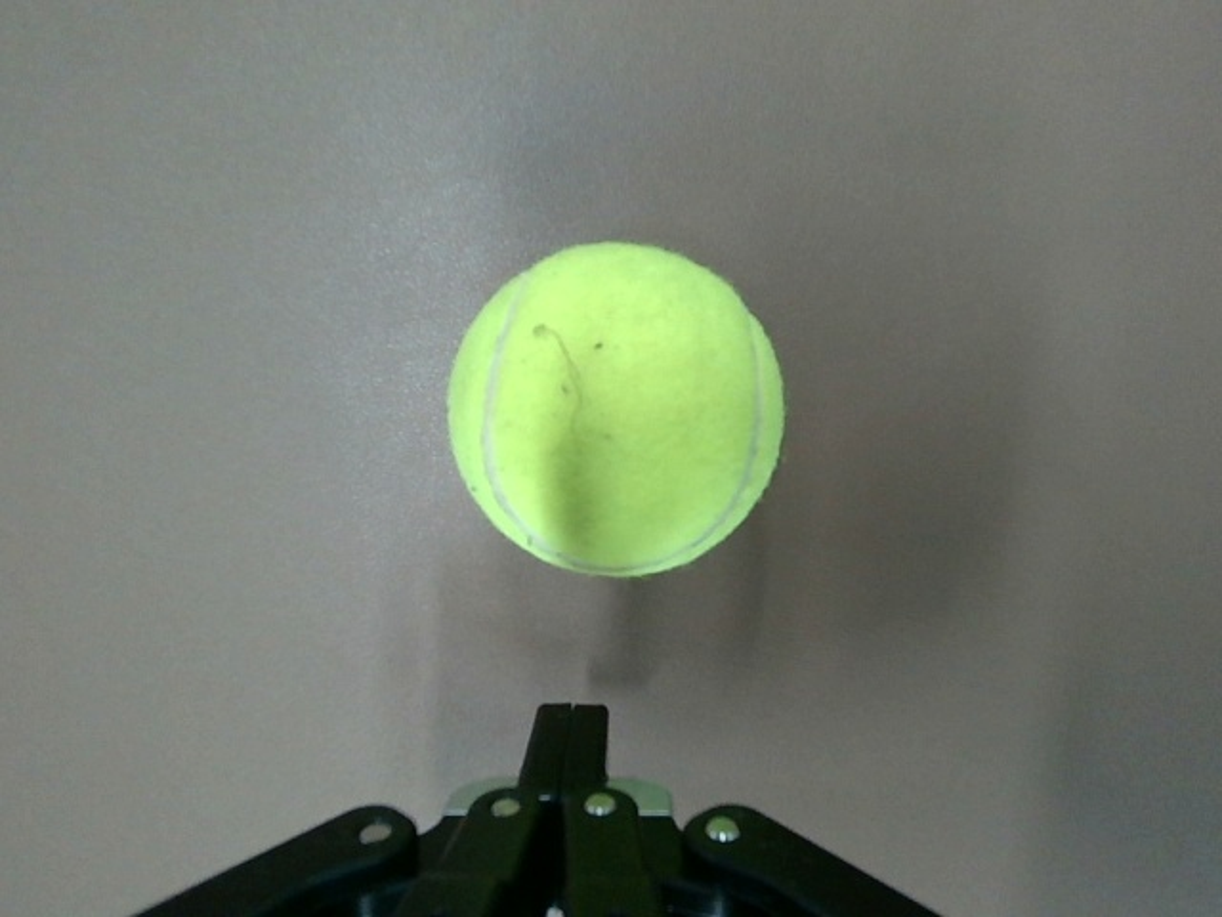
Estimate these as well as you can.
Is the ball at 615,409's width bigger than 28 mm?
yes
